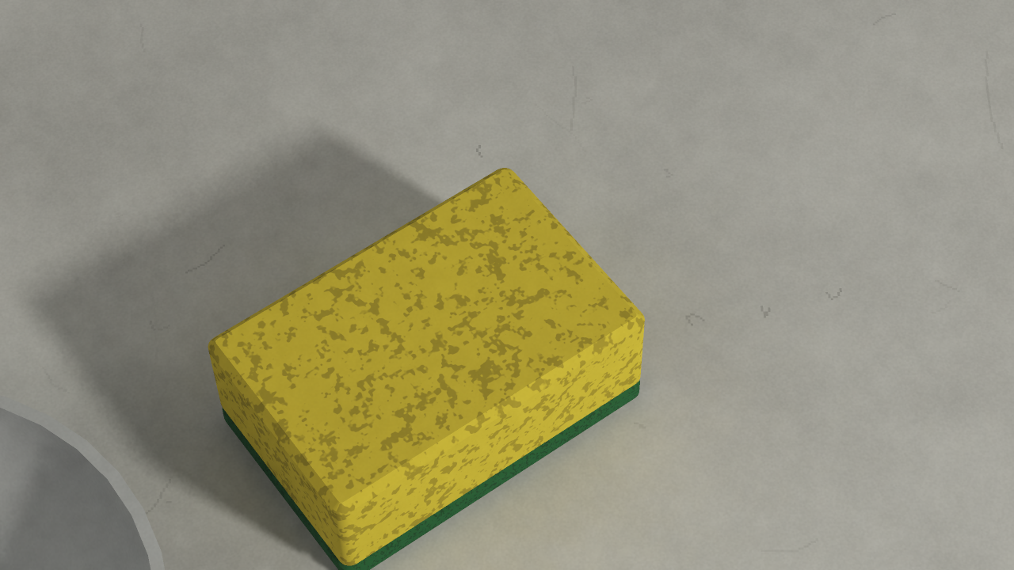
In camera coordinates, the sponge located at (428, 369) has a depth of 20.5 inches.
In camera coordinates, the spot at pixel (867, 41) has a depth of 24.3 inches.
In camera coordinates, the spot at pixel (436, 405) has a depth of 20.3 inches.
In camera coordinates, the spot at pixel (51, 513) has a depth of 20.6 inches.
In camera coordinates, the spot at pixel (414, 77) has a depth of 24.1 inches.
In camera coordinates, the spot at pixel (562, 299) has a depth of 20.9 inches.
